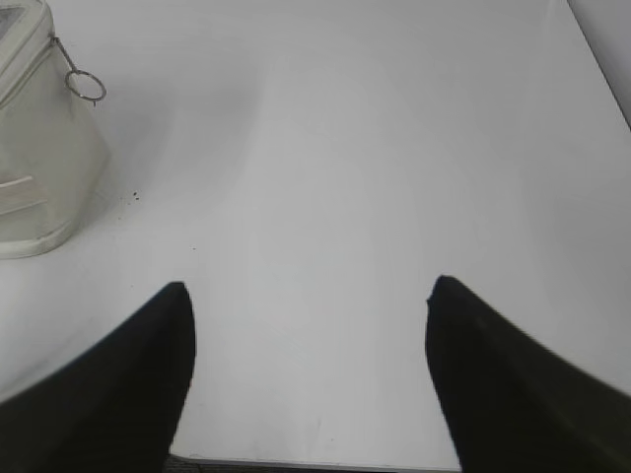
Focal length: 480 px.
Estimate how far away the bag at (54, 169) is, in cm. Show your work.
Actual span: about 16.7 cm
Edge pixels: (54, 29), (54, 247)
Apparent span = 247 - 29 = 218 px
Depth = focal length * actual span / apparent span = 480 * 16.7 / 218 = 36.8 cm
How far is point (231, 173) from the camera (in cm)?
44.0
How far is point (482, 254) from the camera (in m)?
0.399
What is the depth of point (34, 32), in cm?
31.6
